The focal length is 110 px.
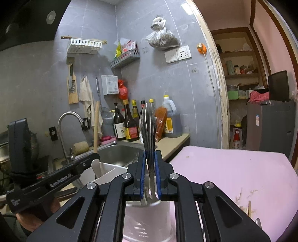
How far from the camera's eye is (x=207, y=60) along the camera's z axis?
1.689 feet

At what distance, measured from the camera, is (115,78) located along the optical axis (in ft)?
2.68

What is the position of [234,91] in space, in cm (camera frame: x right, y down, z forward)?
(126.6, -47.3, 127.7)

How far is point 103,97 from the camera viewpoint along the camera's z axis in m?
0.81

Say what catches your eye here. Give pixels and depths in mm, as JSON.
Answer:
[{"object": "fork", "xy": [148, 130], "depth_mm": 116}, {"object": "white cup", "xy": [147, 219], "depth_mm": 91}]

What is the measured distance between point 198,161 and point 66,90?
0.82 m

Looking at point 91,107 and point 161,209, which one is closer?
point 161,209

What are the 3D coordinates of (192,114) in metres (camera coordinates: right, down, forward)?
(0.272, -0.057, 0.655)

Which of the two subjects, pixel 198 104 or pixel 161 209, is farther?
pixel 198 104

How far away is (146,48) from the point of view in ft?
2.37

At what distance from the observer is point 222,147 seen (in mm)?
584

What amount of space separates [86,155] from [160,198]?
0.66 m

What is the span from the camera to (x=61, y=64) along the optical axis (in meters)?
0.53

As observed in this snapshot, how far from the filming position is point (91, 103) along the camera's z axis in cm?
67.7

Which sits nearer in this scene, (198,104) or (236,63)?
(198,104)

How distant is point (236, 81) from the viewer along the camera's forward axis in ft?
4.25

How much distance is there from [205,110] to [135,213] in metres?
0.64

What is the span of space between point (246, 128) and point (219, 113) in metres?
1.03
